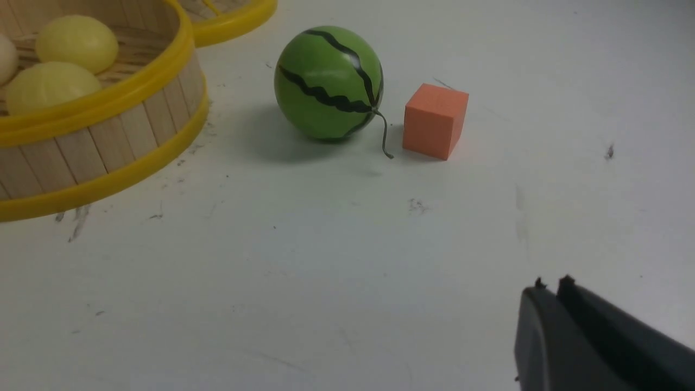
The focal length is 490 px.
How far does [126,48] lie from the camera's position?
416mm

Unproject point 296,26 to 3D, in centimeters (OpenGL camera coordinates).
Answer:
(-6.2, 18.0, -50.1)

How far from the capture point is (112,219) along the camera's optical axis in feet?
1.032

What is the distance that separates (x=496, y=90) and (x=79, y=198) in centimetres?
32.0

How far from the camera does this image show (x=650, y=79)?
41.5 centimetres

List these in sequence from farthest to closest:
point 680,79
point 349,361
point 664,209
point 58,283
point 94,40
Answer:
1. point 680,79
2. point 94,40
3. point 664,209
4. point 58,283
5. point 349,361

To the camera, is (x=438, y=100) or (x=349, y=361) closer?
(x=349, y=361)

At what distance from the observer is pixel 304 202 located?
32.1cm

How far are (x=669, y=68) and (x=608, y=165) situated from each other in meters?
0.159

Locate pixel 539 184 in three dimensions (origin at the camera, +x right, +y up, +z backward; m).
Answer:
(0.120, 0.013, -0.327)

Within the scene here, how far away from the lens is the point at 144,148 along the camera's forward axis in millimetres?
330

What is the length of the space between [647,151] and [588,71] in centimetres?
10.9

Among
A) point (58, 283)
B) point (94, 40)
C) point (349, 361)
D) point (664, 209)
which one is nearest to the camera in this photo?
point (349, 361)

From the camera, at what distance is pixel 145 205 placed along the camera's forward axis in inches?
12.72

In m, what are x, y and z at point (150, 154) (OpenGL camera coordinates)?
(-0.141, 0.034, -0.335)

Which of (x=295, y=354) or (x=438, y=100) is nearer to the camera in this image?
(x=295, y=354)

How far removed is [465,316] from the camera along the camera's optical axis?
25.8 cm

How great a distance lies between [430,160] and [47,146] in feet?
0.787

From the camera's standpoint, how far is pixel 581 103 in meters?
0.392

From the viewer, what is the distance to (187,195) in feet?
1.080

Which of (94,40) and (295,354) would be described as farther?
(94,40)

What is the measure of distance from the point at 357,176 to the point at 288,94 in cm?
7.2
